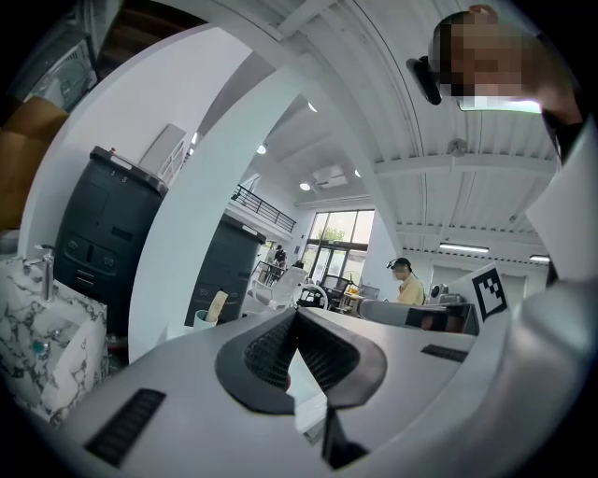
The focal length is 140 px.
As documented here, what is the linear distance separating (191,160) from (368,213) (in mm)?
6628

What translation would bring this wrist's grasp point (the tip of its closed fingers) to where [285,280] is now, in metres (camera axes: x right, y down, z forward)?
(-0.137, 0.414, 1.455)

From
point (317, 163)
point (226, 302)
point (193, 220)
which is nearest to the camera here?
point (193, 220)

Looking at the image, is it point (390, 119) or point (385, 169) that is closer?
point (390, 119)

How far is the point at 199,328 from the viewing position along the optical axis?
0.370m

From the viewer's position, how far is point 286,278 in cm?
156.1

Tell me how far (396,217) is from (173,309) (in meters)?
3.690

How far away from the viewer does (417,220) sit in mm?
2544

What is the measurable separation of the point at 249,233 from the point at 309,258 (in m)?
6.261

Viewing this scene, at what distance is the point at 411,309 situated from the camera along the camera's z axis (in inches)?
4.49

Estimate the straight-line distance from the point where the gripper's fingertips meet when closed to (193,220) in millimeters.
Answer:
493

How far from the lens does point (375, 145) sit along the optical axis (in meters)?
1.509

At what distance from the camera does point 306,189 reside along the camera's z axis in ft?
22.400

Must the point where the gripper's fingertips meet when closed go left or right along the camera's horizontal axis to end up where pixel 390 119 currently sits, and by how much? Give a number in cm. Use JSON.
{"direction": "right", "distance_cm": 101.5}

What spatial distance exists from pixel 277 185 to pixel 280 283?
6235 mm

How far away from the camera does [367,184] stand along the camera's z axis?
1940 mm

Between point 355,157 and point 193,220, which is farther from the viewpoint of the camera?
point 355,157

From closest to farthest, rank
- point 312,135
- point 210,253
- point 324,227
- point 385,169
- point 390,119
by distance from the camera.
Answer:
point 210,253
point 390,119
point 385,169
point 312,135
point 324,227

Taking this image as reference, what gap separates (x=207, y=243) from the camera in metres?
0.465

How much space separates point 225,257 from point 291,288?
1.026 meters

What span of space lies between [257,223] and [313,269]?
346.3 centimetres

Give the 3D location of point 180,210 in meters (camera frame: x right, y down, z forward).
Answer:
(-0.385, -0.097, 0.389)

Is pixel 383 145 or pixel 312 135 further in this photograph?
pixel 312 135

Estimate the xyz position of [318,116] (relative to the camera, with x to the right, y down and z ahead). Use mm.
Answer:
(711, -4123, 3813)

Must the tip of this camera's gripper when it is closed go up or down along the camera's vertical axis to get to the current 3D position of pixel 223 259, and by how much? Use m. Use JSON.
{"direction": "down", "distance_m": 0.067}

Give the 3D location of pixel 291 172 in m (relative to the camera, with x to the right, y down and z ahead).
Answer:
(-0.290, -3.384, 6.702)

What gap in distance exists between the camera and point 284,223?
766.7cm
